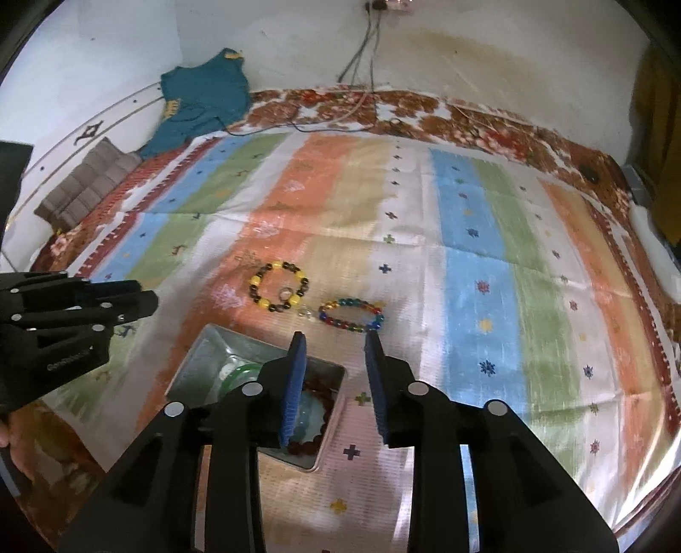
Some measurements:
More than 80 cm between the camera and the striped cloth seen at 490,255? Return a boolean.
false
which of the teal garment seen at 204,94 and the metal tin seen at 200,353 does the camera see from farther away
the teal garment
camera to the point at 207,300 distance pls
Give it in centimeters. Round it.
31 cm
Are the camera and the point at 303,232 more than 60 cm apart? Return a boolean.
false
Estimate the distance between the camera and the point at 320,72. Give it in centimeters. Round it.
80 cm
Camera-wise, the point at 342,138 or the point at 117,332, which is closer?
the point at 117,332
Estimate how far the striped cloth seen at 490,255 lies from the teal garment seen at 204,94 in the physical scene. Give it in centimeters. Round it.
110 cm
